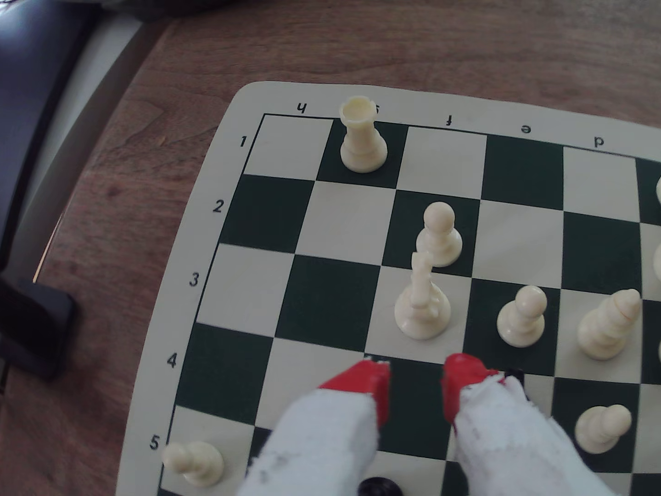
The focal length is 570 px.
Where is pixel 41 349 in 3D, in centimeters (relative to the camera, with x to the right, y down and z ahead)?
(-14.4, 4.8, 23.5)

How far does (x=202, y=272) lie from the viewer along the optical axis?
0.799ft

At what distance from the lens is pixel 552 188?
0.768 ft

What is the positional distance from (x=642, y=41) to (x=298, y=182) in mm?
217

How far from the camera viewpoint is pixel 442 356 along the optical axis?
0.688 ft

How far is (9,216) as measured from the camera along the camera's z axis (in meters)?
0.283

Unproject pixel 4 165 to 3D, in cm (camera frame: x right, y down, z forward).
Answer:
(-22.0, -5.5, 30.3)

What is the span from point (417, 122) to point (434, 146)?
17 mm

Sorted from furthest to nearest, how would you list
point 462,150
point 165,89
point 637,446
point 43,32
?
point 43,32
point 165,89
point 462,150
point 637,446

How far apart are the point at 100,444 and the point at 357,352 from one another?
0.124 metres

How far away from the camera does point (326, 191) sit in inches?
9.90

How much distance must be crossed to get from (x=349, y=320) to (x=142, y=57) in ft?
0.765

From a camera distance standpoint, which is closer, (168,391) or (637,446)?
(637,446)

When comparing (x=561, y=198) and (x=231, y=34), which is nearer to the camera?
(x=561, y=198)

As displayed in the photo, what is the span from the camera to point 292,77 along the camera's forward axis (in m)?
0.289

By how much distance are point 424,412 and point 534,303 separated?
0.058 m

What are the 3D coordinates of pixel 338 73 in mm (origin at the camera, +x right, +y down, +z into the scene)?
(2, -92, 286)

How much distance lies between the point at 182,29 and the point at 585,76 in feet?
0.813

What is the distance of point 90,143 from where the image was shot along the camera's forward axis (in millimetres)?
305

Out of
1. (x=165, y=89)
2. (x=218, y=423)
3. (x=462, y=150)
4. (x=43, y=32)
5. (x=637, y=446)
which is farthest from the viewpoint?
(x=43, y=32)

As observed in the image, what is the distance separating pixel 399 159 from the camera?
0.253 m

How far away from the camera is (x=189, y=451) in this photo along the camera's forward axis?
0.608 ft

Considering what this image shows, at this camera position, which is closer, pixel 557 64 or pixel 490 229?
pixel 490 229
